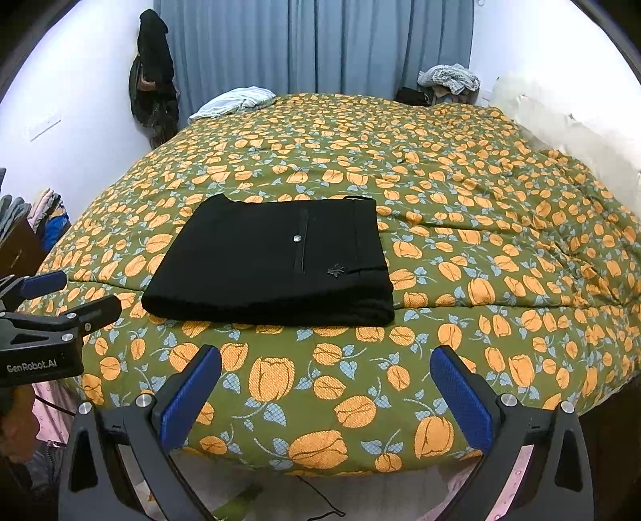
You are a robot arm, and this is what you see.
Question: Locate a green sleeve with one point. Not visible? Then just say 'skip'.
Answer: skip

